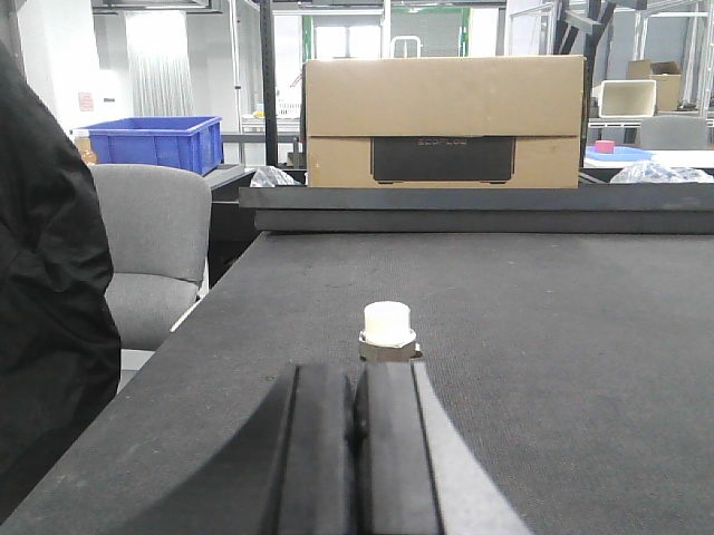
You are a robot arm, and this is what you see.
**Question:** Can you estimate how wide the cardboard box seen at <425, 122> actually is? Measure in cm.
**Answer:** 21.4 centimeters

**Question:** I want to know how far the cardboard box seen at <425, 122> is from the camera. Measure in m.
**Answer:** 0.913 meters

